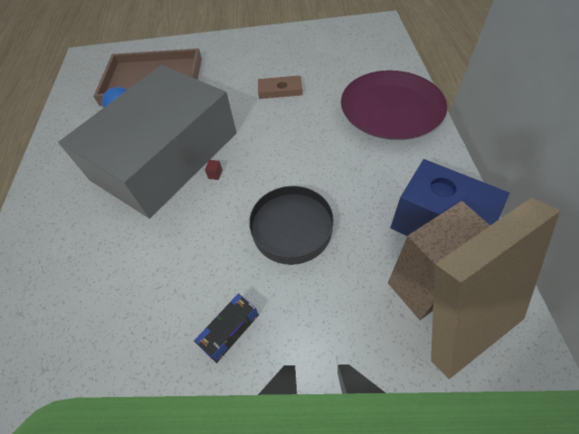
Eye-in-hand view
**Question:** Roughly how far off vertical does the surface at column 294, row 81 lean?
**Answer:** About 90°.

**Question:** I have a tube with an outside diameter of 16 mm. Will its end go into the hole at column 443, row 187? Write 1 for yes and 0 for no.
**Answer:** 1

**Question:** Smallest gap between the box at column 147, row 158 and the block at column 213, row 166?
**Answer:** About 16 mm.

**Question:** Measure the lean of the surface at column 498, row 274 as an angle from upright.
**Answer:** About 19°.

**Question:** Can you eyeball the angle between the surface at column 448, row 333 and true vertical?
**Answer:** About 0°.

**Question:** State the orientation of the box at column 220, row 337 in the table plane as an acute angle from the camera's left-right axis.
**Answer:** About 50°.

